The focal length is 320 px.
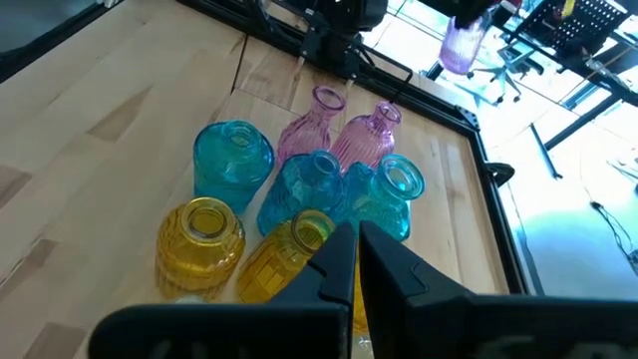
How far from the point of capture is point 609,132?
3.593m

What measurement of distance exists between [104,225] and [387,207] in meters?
0.273

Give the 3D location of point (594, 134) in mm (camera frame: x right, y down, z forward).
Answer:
(3017, -522, 3604)

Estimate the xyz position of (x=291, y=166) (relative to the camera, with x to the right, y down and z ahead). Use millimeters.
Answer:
(-29, -13, 288)

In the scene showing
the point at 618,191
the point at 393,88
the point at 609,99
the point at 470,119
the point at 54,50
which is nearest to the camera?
the point at 54,50

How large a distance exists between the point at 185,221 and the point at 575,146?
4255mm

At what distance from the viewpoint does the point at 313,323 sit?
0.035m

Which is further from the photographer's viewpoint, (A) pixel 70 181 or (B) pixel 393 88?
(B) pixel 393 88

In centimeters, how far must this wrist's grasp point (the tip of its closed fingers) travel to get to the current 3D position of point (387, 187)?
16.9

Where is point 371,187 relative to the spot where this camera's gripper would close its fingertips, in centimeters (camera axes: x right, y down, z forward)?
(2.9, -1.2, 16.9)

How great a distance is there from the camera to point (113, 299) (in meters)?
0.284

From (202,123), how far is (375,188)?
0.933 feet

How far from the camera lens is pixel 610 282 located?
7.262 feet

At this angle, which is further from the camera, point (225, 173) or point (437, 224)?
point (437, 224)

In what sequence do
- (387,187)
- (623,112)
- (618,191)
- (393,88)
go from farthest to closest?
(623,112), (618,191), (393,88), (387,187)

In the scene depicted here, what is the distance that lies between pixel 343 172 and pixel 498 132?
3107mm

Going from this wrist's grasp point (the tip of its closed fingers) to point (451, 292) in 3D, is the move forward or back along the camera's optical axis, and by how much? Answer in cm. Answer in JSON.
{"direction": "back", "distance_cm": 4.8}

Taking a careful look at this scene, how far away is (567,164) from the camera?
10.170 ft

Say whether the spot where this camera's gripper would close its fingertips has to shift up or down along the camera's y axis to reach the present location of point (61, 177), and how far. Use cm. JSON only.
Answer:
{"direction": "up", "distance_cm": 2.2}

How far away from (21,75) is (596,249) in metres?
3.175

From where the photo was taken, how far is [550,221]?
7.832ft

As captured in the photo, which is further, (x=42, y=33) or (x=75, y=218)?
(x=42, y=33)

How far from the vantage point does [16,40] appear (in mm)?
404

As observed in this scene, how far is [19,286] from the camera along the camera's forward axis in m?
0.264

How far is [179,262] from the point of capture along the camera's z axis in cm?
21.7

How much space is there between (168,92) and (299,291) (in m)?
0.471

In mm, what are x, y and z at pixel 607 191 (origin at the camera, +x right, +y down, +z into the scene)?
(2708, 107, 3088)
